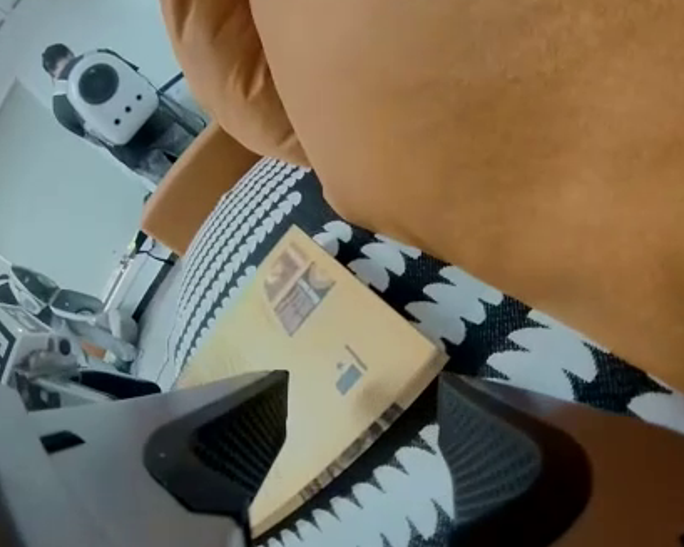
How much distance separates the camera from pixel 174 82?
145.9cm

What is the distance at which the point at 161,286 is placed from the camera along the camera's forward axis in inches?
89.73

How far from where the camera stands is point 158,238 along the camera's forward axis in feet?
2.133

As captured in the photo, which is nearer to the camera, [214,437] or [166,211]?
[214,437]

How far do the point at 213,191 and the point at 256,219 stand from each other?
15.32 inches

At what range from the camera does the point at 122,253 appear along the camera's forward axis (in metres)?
2.107

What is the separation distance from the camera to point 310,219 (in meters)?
0.294

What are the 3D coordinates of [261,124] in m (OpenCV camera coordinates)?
(-0.107, -0.192, 0.296)

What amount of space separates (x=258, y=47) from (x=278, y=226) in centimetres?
21.4

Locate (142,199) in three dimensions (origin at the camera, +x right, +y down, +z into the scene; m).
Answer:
(-1.863, -0.657, 2.004)

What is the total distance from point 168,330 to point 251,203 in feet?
5.163

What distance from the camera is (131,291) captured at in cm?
219.5

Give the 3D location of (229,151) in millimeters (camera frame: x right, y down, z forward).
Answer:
(-316, -335, 637)

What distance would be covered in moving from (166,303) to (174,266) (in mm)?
543

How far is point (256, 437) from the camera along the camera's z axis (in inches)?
2.88

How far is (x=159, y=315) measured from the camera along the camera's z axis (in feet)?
6.092

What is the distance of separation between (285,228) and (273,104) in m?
0.154

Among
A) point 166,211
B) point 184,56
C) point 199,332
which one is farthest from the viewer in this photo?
point 166,211

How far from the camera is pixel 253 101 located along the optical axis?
0.854 ft

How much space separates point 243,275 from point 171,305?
6.020 feet

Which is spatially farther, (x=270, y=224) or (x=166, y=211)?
(x=166, y=211)

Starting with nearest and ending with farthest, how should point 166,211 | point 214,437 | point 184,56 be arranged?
point 214,437 < point 184,56 < point 166,211
